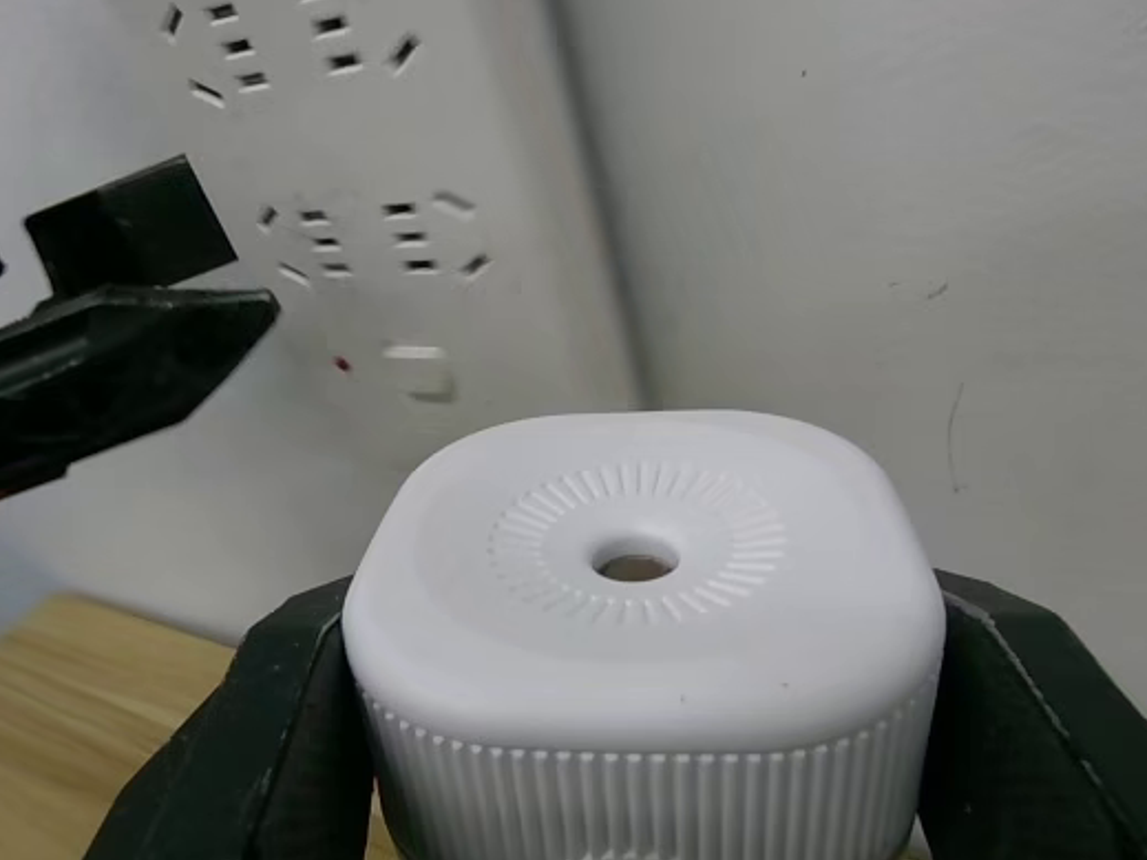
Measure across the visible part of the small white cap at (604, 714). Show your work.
True size ~ 4.8 cm
Edges: (367, 714), (929, 714)
Apparent size = 929 - 367 = 562 px
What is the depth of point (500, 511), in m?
0.093
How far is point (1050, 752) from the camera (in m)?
0.065
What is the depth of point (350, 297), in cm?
19.5
